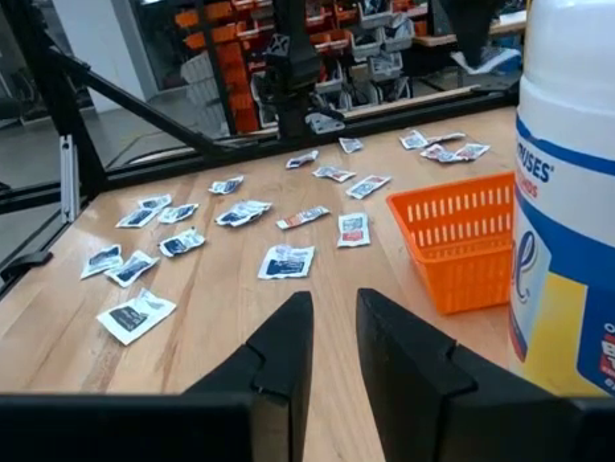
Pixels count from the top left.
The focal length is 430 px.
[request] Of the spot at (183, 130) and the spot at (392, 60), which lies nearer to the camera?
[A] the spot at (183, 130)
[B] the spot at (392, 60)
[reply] A
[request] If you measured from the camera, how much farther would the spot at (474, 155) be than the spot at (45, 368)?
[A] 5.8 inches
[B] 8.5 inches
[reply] B
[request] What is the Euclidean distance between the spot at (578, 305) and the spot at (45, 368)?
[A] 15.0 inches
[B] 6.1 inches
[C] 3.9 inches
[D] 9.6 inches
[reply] A
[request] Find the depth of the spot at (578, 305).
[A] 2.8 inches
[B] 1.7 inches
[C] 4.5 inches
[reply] C
